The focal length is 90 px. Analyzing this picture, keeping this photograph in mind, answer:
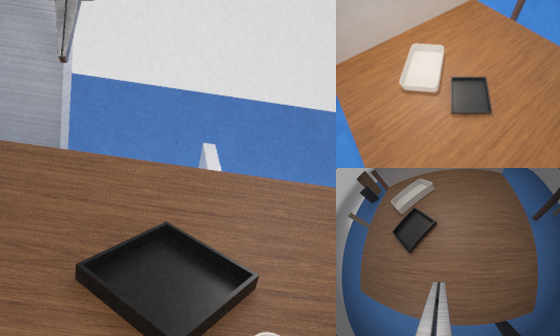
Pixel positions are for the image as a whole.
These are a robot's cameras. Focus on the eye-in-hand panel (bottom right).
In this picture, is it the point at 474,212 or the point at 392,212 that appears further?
the point at 392,212

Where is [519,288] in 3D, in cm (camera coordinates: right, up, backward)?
(31.3, -15.8, -26.2)

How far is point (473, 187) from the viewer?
0.414 meters

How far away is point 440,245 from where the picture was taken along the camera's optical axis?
1.169 feet

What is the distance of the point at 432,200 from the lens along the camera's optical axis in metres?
0.426

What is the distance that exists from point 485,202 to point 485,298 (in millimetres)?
462

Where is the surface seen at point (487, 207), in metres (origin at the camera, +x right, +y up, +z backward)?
(0.197, 0.222, -0.367)

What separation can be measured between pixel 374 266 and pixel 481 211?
2.230ft

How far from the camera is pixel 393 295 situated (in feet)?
1.104

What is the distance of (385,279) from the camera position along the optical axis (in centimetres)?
36.2

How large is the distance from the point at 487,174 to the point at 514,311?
913 mm

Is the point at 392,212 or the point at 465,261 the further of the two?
the point at 392,212

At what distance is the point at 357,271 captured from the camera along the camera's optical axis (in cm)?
130.0

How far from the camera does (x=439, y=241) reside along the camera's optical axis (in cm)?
36.1

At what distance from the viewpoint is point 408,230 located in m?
0.397

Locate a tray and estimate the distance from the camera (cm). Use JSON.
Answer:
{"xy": [413, 229], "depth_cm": 39.4}

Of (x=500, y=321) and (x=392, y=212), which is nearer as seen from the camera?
(x=500, y=321)

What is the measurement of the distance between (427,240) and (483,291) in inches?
12.48
